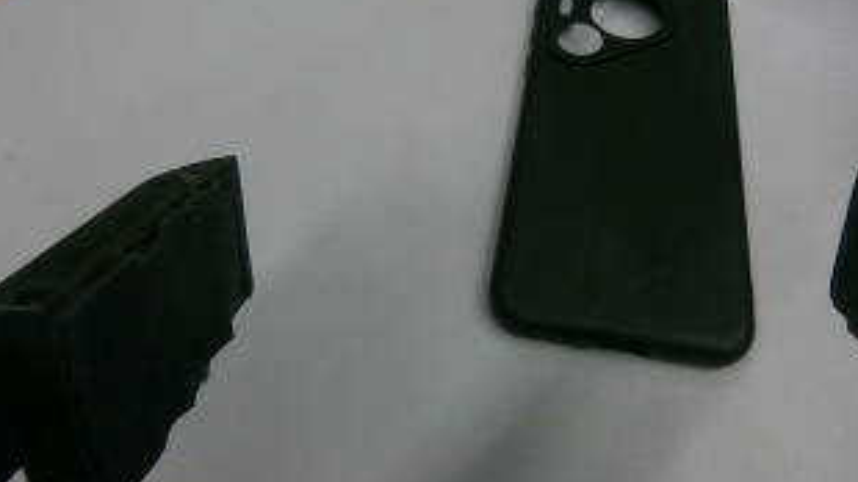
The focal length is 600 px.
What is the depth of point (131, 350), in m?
0.07
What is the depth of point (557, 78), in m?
0.22
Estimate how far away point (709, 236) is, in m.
0.19
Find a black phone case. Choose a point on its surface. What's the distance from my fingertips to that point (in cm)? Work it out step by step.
Where the fingertips would meet: pixel (535, 201), depth ≈ 11.4 cm
Black phone case: pixel (621, 272), depth ≈ 17.9 cm
Ahead = object depth − fingertip depth = 17.9 − 11.4 = 6.5 cm
Right of the fingertips ≈ 3.1 cm
Down from the fingertips ≈ 2.6 cm
Straight-line distance = √(ahead² + right² + down²) = √(6.5² + 3.1² + 2.6²) = 7.7 cm
